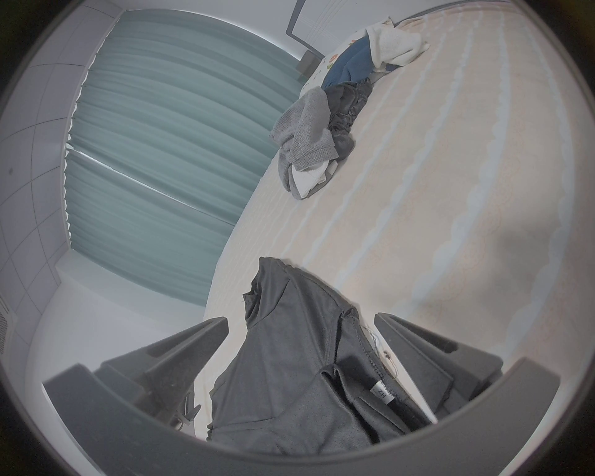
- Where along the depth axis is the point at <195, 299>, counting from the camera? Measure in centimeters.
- roughly 208.2 cm
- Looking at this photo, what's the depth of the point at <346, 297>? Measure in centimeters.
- roughly 16.5 cm
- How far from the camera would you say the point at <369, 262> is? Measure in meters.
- roughly 0.159 m
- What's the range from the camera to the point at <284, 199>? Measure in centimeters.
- roughly 46.6 cm
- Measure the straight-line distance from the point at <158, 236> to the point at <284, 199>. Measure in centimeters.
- roughly 179.9 cm
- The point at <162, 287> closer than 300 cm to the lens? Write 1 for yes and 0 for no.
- 1
